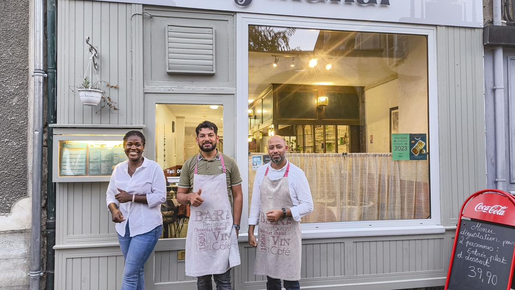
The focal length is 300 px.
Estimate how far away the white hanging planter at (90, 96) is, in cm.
311.7
